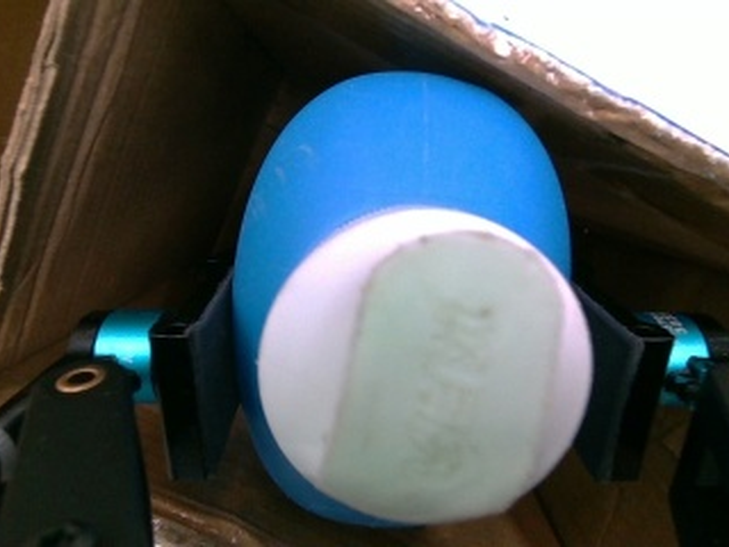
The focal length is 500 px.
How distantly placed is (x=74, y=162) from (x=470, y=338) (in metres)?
0.077

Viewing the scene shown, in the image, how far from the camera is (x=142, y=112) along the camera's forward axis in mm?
106

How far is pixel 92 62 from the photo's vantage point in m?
0.081

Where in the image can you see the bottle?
(408, 215)

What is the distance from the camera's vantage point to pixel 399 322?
0.061m

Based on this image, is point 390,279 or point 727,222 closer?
point 390,279

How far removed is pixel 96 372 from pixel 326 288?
1.52 inches

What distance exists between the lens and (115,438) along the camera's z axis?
61mm

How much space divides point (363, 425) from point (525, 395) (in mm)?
21

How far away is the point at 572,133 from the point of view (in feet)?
0.286

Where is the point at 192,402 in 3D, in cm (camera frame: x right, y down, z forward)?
(-2.8, 2.1, 7.9)

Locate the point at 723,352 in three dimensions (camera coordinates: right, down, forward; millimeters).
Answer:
(60, 13, 84)

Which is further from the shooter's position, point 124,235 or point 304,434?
point 124,235

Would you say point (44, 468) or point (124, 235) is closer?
point (44, 468)

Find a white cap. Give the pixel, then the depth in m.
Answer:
(424, 365), 0.063 m

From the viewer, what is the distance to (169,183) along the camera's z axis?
0.144m

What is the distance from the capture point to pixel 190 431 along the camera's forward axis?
80 millimetres

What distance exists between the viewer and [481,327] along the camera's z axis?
0.061 meters

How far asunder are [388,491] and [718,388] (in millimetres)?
48
